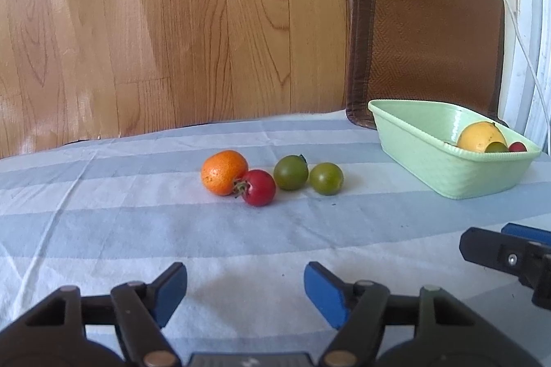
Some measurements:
1. Can you estimate how wide the red tomato actually is?
2.9 cm
2. Guess how far the red tomato is from the lens.
22.8 cm
3. Next, the distance between the brown woven mat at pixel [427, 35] and the wood-pattern sheet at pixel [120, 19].
48.4 cm
4. In the actual world, the red tomato at pixel [258, 187] is how far from the orange fruit at pixel [224, 172]?
2.9 cm
